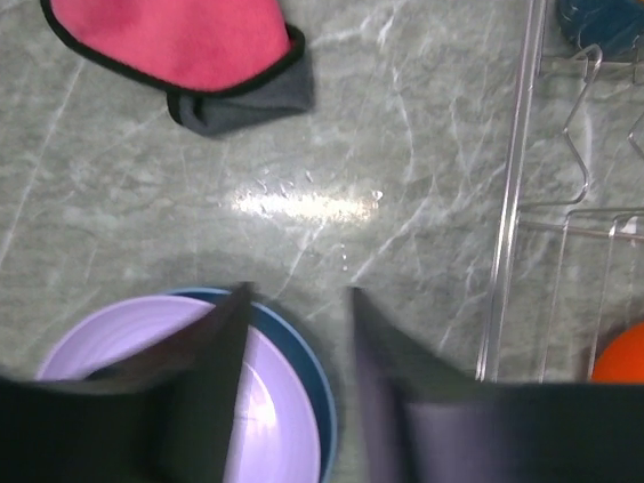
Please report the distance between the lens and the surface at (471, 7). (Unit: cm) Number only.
31.9
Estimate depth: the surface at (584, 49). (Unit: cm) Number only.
29.4
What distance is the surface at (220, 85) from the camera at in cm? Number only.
31.6
